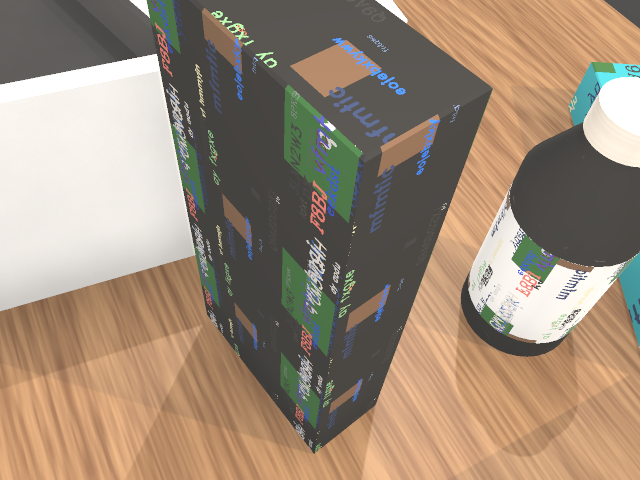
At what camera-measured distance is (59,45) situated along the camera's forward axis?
0.40m

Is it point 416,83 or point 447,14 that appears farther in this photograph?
point 447,14

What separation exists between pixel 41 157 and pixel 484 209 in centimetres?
23.1

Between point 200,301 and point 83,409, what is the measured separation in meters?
0.07

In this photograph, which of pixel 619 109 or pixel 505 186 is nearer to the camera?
pixel 619 109

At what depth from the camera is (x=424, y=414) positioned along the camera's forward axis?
0.909 ft

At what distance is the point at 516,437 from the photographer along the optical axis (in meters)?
0.27

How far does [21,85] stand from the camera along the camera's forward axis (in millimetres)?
213

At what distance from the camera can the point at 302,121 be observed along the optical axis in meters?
0.12

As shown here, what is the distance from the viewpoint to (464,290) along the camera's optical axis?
1.008 ft

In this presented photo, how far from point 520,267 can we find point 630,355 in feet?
0.32

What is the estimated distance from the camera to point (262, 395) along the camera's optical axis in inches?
10.93

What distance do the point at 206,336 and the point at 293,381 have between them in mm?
77

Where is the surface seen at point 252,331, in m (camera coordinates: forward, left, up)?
(0.243, 0.027, -0.036)

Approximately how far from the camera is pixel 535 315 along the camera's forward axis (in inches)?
10.43

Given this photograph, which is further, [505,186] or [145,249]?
[505,186]

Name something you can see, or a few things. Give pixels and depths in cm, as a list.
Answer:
- box (313, 184): 13.4 cm

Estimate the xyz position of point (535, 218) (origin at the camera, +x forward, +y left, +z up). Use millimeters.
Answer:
(230, -81, 8)
